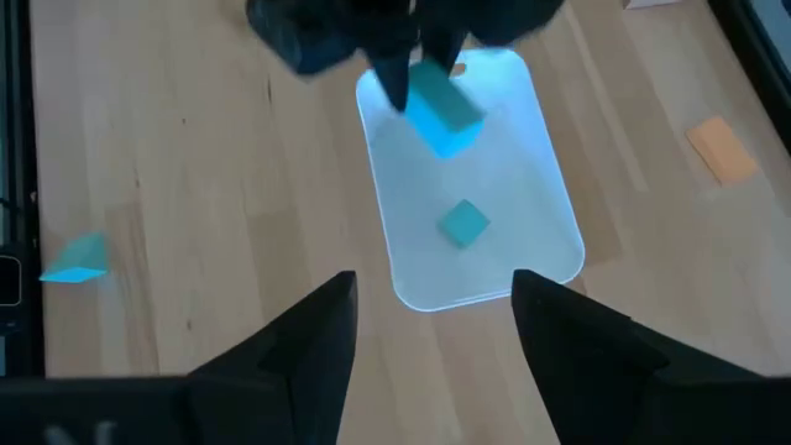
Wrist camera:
To slide the orange block at <712, 137> to the horizontal centre of the photo, which way should it move, right or left?
1) right 2) left
2)
Rotating the picture 90 degrees counterclockwise, which would sit farther right, the orange block at <712, 137> or the teal block at <465, 221>?
1) the teal block 2) the orange block
1)
Suppose the teal block at <465, 221> stays put and the gripper edges right from the camera's view. Does the gap between them shrink?
1) no 2) yes
2)
If this photo were flipped horizontally, would the teal block at <465, 221> appear on the left or right side of the gripper?
1) left 2) right
1)
If the gripper's lateral error is its position minus the orange block at <712, 137>'s, with rightward positive in the camera view, is that error positive or negative?
1) positive 2) negative
2)
